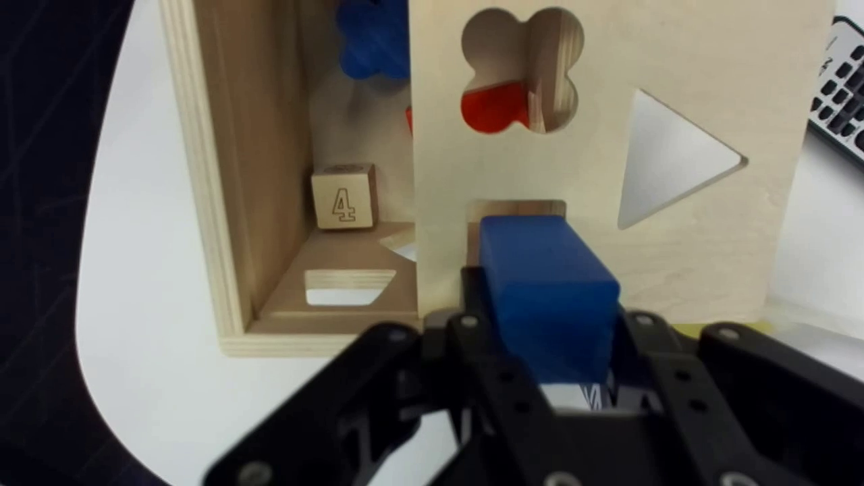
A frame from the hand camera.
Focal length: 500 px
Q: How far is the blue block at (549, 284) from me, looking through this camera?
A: Maybe 12.4 cm.
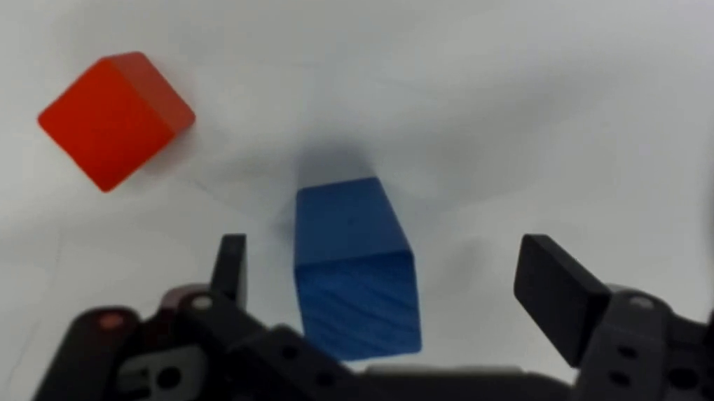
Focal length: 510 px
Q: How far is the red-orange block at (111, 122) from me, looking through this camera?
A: Maybe 14.2 cm.
